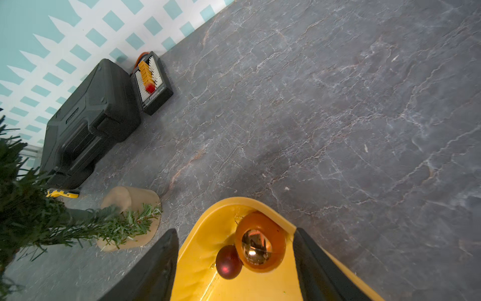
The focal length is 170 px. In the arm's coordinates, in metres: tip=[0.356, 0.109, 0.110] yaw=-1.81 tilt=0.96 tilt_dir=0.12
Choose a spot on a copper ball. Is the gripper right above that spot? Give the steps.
Copper ball: at (260, 242)
Going straight down, the gripper lands at: (269, 236)
Error right in the image ≈ -0.008 m
Error up in the image ≈ -0.005 m
Image right, in the arm's axes = (cos(yaw), sin(yaw)) = (cos(-1.81), sin(-1.81)) = (-0.237, -0.972)
Image up, in the arm's axes = (-sin(yaw), cos(yaw)) = (0.972, -0.237)
Move = error right × image right + error up × image up = -0.008 × (-0.237, -0.972) + (-0.005) × (0.972, -0.237) = (-0.003, 0.009) m
Goal = tip + move = (0.356, 0.109) + (-0.003, 0.009) = (0.353, 0.118) m
Distance to move = √((-0.003)² + 0.009²) = 0.009 m
Lined up (within 0.02 m)? 0.009 < 0.02, so yes
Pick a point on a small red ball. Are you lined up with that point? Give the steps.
Small red ball: at (228, 261)
Going straight down, the gripper lands at: (269, 236)
Error right in the image ≈ -0.047 m
Error up in the image ≈ -0.023 m
Image right, in the arm's axes = (cos(yaw), sin(yaw)) = (cos(-1.81), sin(-1.81)) = (-0.237, -0.972)
Image up, in the arm's axes = (-sin(yaw), cos(yaw)) = (0.972, -0.237)
Move = error right × image right + error up × image up = -0.047 × (-0.237, -0.972) + (-0.023) × (0.972, -0.237) = (-0.011, 0.051) m
Goal = tip + move = (0.356, 0.109) + (-0.011, 0.051) = (0.345, 0.160) m
Distance to move = √((-0.011)² + 0.051²) = 0.052 m
Lined up (within 0.02 m)? 0.052 ≥ 0.02, so no
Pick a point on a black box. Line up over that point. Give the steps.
Black box: at (88, 122)
Going straight down, the gripper lands at: (269, 236)
Error right in the image ≈ -0.324 m
Error up in the image ≈ 0.170 m
Image right, in the arm's axes = (cos(yaw), sin(yaw)) = (cos(-1.81), sin(-1.81)) = (-0.237, -0.972)
Image up, in the arm's axes = (-sin(yaw), cos(yaw)) = (0.972, -0.237)
Move = error right × image right + error up × image up = -0.324 × (-0.237, -0.972) + 0.170 × (0.972, -0.237) = (0.242, 0.275) m
Goal = tip + move = (0.356, 0.109) + (0.242, 0.275) = (0.598, 0.384) m
Distance to move = √(0.242² + 0.275²) = 0.366 m
Lined up to begin with (within 0.02 m)? 0.366 ≥ 0.02, so no
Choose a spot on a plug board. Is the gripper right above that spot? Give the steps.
Plug board: at (152, 82)
Going straight down, the gripper lands at: (269, 236)
Error right in the image ≈ -0.235 m
Error up in the image ≈ 0.262 m
Image right, in the arm's axes = (cos(yaw), sin(yaw)) = (cos(-1.81), sin(-1.81)) = (-0.237, -0.972)
Image up, in the arm's axes = (-sin(yaw), cos(yaw)) = (0.972, -0.237)
Move = error right × image right + error up × image up = -0.235 × (-0.237, -0.972) + 0.262 × (0.972, -0.237) = (0.310, 0.166) m
Goal = tip + move = (0.356, 0.109) + (0.310, 0.166) = (0.666, 0.275) m
Distance to move = √(0.310² + 0.166²) = 0.352 m
Lined up (within 0.02 m)? 0.352 ≥ 0.02, so no
